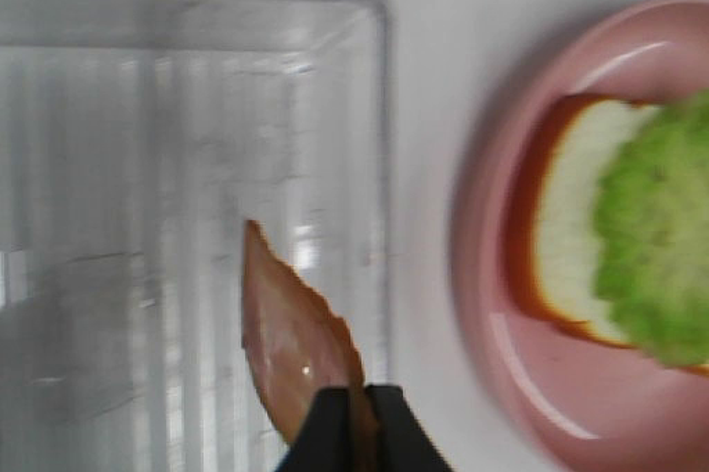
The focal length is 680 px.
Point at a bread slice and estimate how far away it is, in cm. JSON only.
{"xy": [590, 126], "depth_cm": 27.5}
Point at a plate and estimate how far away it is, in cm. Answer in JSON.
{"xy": [639, 428], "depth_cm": 32.1}
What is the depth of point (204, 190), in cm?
23.8
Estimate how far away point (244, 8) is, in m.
0.206
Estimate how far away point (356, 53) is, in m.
0.258
